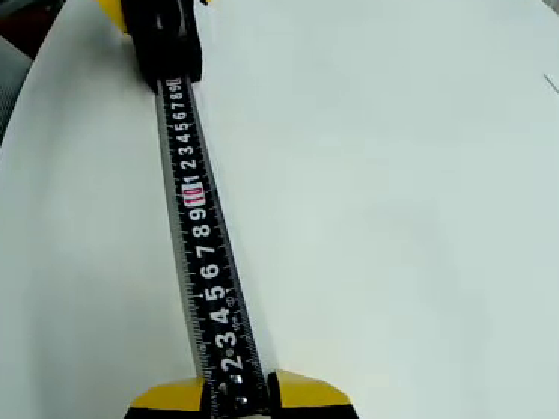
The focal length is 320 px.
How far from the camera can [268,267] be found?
14.8 centimetres

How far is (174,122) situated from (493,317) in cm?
21.4

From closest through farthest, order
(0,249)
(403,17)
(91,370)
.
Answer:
(91,370), (0,249), (403,17)

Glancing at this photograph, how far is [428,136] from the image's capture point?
197 mm

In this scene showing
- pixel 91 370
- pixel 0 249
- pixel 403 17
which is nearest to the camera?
pixel 91 370

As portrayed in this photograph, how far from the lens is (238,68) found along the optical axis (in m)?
0.220

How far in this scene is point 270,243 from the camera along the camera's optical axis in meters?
0.154

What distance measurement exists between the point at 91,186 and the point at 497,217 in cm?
25.2

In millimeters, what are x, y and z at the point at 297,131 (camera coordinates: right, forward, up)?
(12, 191, 47)

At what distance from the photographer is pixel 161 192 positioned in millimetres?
166

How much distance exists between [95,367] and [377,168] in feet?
0.601

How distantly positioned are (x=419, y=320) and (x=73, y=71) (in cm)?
32.2

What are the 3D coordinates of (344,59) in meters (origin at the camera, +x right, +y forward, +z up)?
(0.055, 0.233, 0.119)

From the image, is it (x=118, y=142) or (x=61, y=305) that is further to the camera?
(x=118, y=142)

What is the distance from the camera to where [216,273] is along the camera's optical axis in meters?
0.135

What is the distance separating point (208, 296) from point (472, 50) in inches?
13.88

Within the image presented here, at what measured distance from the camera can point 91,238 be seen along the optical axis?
150 mm

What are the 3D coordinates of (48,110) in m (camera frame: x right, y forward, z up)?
(-0.182, 0.201, 0.085)

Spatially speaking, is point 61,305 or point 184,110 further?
point 184,110

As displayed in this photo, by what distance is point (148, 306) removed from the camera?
135 millimetres

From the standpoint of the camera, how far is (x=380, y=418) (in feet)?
0.380

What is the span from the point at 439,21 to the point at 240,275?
36.3cm

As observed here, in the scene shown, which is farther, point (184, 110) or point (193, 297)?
point (184, 110)
